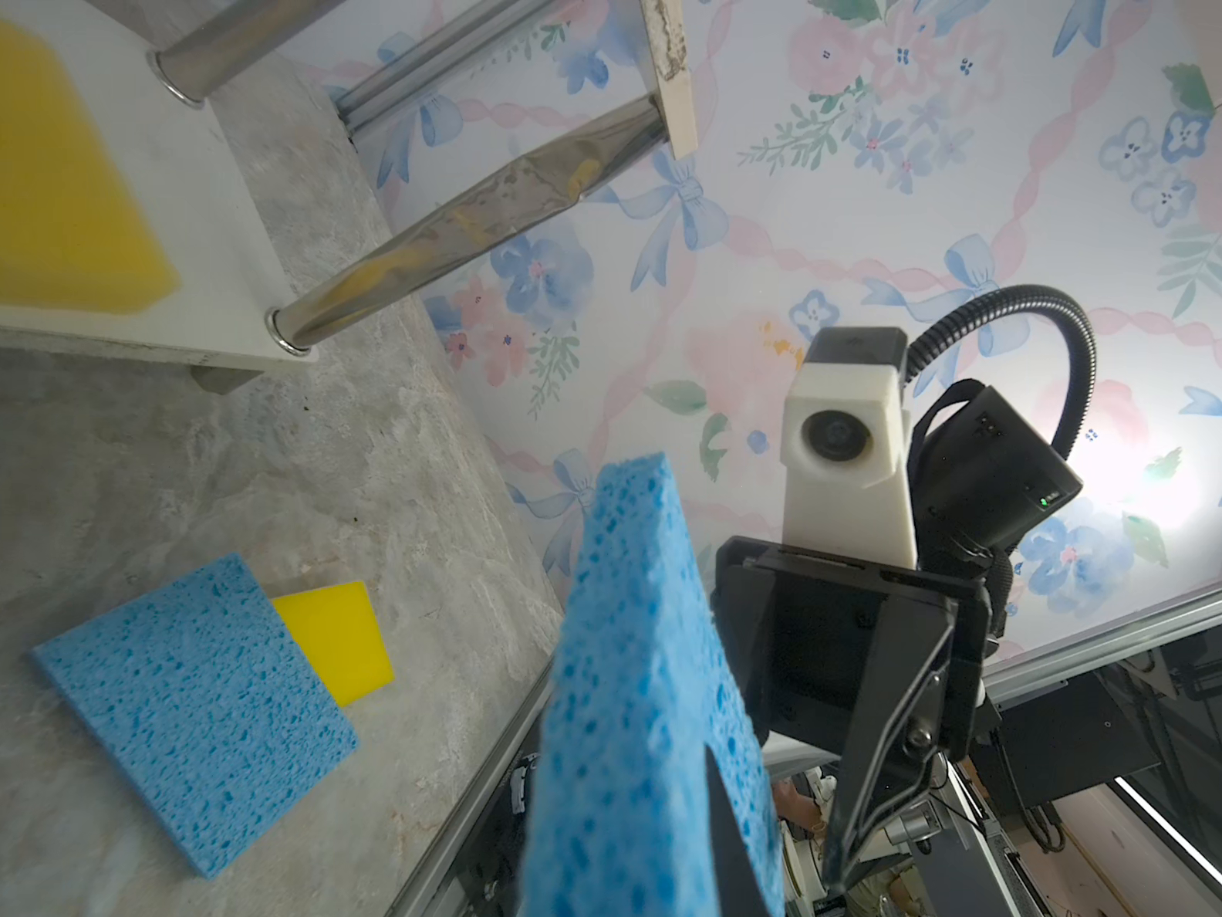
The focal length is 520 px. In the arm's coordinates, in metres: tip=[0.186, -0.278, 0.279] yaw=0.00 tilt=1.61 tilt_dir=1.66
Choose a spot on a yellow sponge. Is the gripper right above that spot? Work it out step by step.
Yellow sponge: pixel (334, 641)
Spot straight below the gripper: left of the picture
Offset right in the picture ≈ 0.022 m
Offset up in the picture ≈ 0.204 m
Picture right, in the arm's axes = (cos(yaw), sin(yaw)) = (cos(0.00), sin(0.00)) = (1.000, 0.000)
Picture up, in the arm's axes = (-sin(yaw), cos(yaw)) = (0.000, 1.000)
Move = offset right · picture right + offset up · picture up = 0.022 · (1.000, 0.000) + 0.204 · (0.000, 1.000) = (0.022, 0.204) m
New position = tip + move = (0.186, -0.278) + (0.022, 0.204) = (0.208, -0.074) m
Distance to move = √(0.022² + 0.204²) = 0.205 m
Lined up (within 0.02 m)? 0.205 ≥ 0.02, so no
